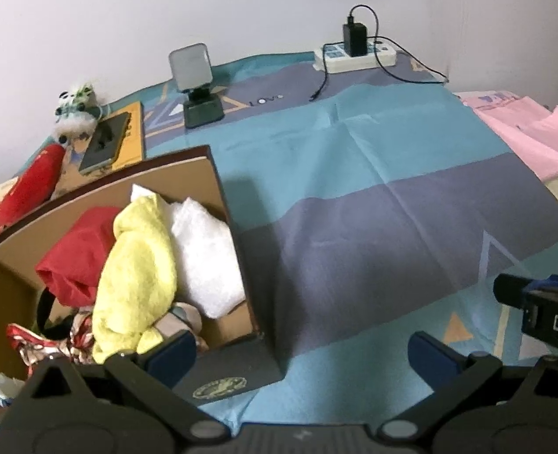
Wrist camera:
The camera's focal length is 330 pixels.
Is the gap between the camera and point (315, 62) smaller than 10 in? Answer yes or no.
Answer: no
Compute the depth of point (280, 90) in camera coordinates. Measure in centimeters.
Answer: 56.3 cm
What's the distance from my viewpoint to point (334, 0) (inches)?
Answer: 21.3 in
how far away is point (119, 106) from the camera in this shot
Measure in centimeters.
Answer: 59.4 cm
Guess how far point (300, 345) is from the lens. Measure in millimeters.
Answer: 272 mm
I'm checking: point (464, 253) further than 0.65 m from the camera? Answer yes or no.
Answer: no
